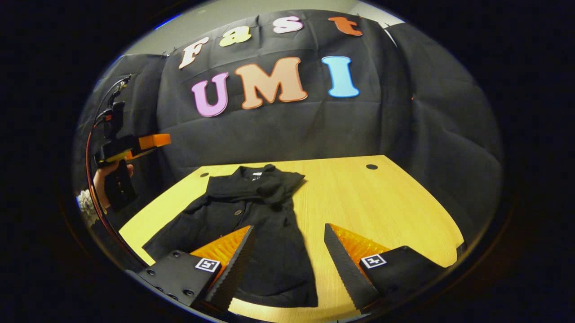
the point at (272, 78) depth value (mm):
621
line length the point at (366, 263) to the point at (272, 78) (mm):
857
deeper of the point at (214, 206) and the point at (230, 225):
point at (214, 206)
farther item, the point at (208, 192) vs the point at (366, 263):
point at (208, 192)
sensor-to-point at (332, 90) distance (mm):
618
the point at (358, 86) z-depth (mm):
577
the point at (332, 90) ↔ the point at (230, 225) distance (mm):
798
